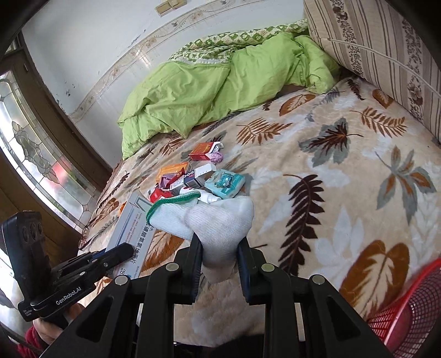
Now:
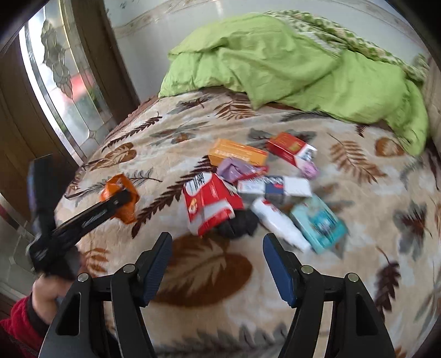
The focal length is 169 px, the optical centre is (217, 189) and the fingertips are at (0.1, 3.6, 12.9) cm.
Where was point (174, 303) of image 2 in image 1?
[150, 266]
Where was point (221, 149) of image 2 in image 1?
[162, 173]
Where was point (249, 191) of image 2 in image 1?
[175, 187]
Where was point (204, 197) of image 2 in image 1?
[151, 200]
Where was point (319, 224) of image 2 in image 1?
[223, 183]
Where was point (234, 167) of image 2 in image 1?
[165, 178]
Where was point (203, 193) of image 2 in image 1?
[151, 199]
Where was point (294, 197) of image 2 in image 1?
[203, 177]
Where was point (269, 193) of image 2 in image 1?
[186, 182]
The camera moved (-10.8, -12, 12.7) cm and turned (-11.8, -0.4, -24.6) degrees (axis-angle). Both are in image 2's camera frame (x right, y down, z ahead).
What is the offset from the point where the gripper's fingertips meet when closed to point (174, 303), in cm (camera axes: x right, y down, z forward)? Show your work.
In image 1: (150, 266)
Lens distortion: too large to triangulate
Estimated depth ≈ 17.2 cm
Right of the camera ≈ -5.3 cm
Down from the camera ≈ 14.2 cm
From the fingertips = (right, down, depth) − fingertips = (-5.3, 14.2, 17.2) − (0.1, 3.6, 12.9) = (-5.4, 10.6, 4.3) cm
Between the fingers? no
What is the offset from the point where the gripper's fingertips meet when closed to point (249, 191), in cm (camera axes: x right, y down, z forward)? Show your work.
In image 1: (175, 187)
Lens distortion: small
With the camera's turn undone = (175, 187) rotated by (11.8, 0.4, 24.6) degrees = (187, 135)
Shift in x = 187 − 249 = -62 px
Pixels from centre = 187 − 217 = -30 px
Depth = (focal length × move right − pixels from centre × move ahead) ÷ shift = (169 × (-10.8) − (-30) × 12.7) ÷ (-62) = (-1825.2 − (-381)) ÷ (-62) = -1444.2 ÷ (-62) = 23.3 cm
Right of the camera = (x − centre x) × depth ÷ focal length = (249 − 217) × 23.3 ÷ 169 = 4.4 cm
Down from the camera = (y − centre y) × depth ÷ focal length = (191 − 189) × 23.3 ÷ 169 = 0.3 cm
From the fingertips = (right, down, depth) − fingertips = (4.4, 0.3, 23.3) − (0.1, 3.6, 12.9) = (4.3, -3.3, 10.4) cm
Between the fingers? no
